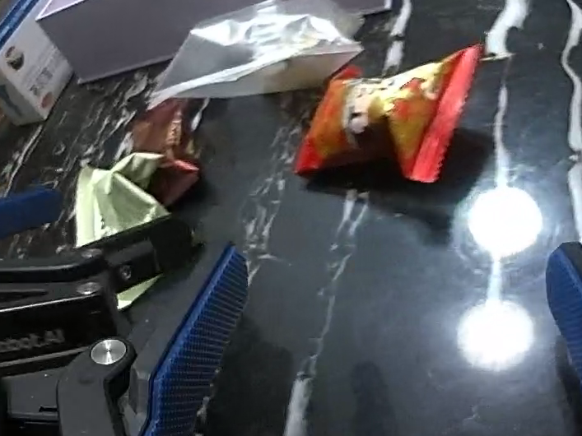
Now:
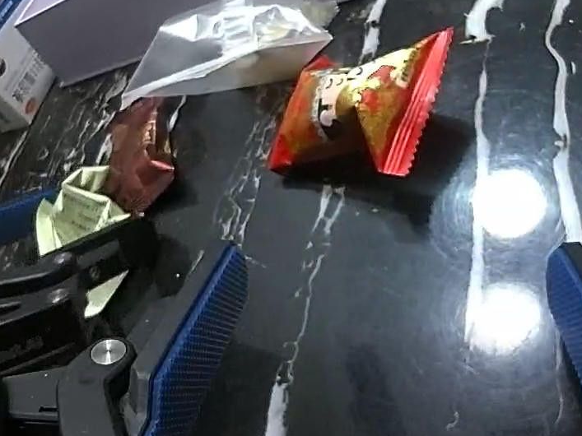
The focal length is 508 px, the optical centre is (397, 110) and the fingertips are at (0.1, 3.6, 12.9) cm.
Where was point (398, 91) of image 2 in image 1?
[428, 102]
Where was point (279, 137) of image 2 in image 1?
[307, 142]
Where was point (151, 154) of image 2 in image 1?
[176, 154]
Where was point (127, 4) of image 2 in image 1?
[150, 6]
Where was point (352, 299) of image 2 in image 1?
[376, 299]
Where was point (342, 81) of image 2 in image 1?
[374, 90]
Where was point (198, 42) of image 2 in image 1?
[230, 46]
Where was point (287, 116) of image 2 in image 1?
[316, 122]
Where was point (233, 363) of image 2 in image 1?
[253, 359]
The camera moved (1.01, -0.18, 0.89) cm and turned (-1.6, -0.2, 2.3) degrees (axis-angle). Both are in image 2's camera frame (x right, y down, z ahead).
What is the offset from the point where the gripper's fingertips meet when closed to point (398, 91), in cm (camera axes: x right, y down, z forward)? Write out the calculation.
Same point in image 1: (428, 102)
Lens distortion: small
Without the rotation = (428, 102) rotated by (1.6, 0.2, -2.3) degrees = (429, 87)
Parallax in x = 429 - 398 = 31 px
Pixels from centre = 429 - 397 = 32 px
Depth = (focal length * move right - pixels from centre * move ahead) / parallax = (508 * 1.01 - 32 * 0.89) / 31 = (513.08 - 28.48) / 31 = 484.6 / 31 = 15.6 cm
Right of the camera = (x - centre x) * depth / focal length = (398 - 397) * 15.6 / 508 = 0.0 cm
Down from the camera = (y - centre y) * depth / focal length = (91 - 110) * 15.6 / 508 = -0.6 cm
Offset = (right, down, depth) - fingertips = (0.0, -0.6, 15.6) - (0.1, 3.6, 12.9) = (-0.1, -4.2, 2.7) cm
Would the fingertips close on that exact spot? no
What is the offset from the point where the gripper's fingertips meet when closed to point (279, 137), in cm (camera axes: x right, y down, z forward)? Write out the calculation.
Same point in image 1: (307, 142)
Lens distortion: small
Without the rotation = (307, 142) rotated by (1.6, 0.2, -2.3) degrees = (310, 131)
Parallax in x = 310 - 279 = 31 px
Pixels from centre = 310 - 397 = -87 px
Depth = (focal length * move right - pixels from centre * move ahead) / parallax = (508 * 1.01 - (-87) * 0.89) / 31 = (513.08 - (-77.43)) / 31 = 590.51 / 31 = 19.0 cm
Right of the camera = (x - centre x) * depth / focal length = (279 - 397) * 19.0 / 508 = -4.4 cm
Down from the camera = (y - centre y) * depth / focal length = (137 - 110) * 19.0 / 508 = 1.0 cm
Offset = (right, down, depth) - fingertips = (-4.4, 1.0, 19.0) - (0.1, 3.6, 12.9) = (-4.5, -2.6, 6.1) cm
Would the fingertips close on that exact spot? no
